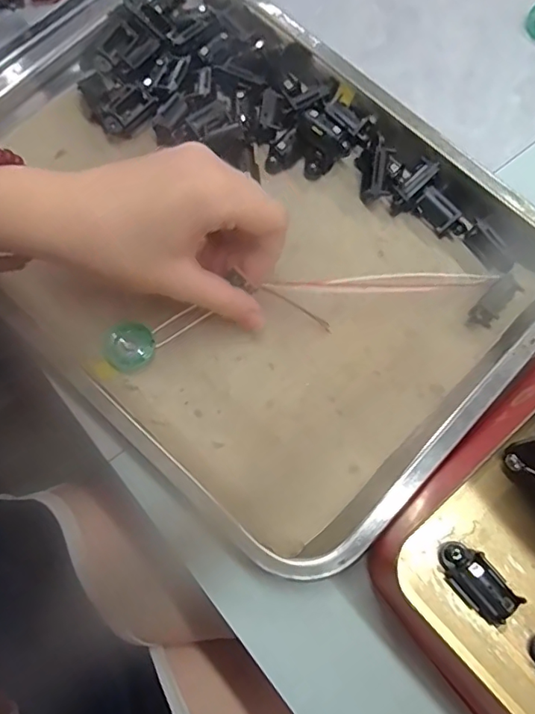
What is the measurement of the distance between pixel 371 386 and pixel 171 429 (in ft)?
0.387

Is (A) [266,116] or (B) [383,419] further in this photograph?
(A) [266,116]

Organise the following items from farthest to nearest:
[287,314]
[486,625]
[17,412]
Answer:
[17,412] > [287,314] > [486,625]

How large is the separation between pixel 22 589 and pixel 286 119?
39.2cm

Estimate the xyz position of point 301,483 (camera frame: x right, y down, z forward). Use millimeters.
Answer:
(20, 72, 282)

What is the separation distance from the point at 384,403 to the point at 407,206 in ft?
0.409

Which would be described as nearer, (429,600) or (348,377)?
(429,600)

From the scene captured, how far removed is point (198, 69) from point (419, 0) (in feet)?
0.573

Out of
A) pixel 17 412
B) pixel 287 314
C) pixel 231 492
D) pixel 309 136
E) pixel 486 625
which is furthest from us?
pixel 17 412

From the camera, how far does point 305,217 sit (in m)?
0.336

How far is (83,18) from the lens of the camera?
0.361 meters

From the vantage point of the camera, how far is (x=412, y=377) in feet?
0.993

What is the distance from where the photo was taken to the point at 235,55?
35.5cm

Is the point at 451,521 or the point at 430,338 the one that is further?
the point at 430,338

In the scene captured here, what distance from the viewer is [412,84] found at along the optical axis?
1.223 feet

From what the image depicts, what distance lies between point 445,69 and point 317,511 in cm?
31.6

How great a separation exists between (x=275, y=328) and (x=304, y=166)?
0.114 meters

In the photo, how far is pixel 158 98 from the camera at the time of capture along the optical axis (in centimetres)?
34.2

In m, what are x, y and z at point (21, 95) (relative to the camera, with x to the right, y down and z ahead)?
(-0.155, -0.163, 0.348)

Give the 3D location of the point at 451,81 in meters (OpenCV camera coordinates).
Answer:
(0.129, -0.188, 0.373)

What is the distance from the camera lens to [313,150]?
33.8 cm

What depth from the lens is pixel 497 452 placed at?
0.745 feet

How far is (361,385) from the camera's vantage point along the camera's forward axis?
0.300 metres
